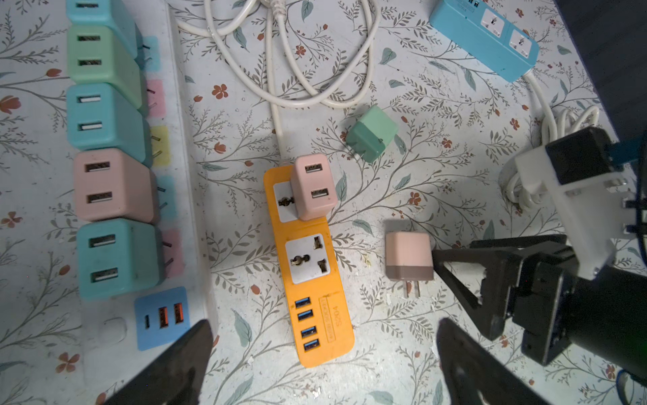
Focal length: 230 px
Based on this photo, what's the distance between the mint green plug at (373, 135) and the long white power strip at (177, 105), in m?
Somewhere around 0.188 m.
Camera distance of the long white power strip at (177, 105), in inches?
The depth is 7.9 in.
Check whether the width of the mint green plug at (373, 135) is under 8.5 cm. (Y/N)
Y.
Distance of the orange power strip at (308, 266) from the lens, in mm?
I'd say 195 mm.
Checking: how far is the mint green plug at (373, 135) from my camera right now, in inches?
Approximately 9.5 in.
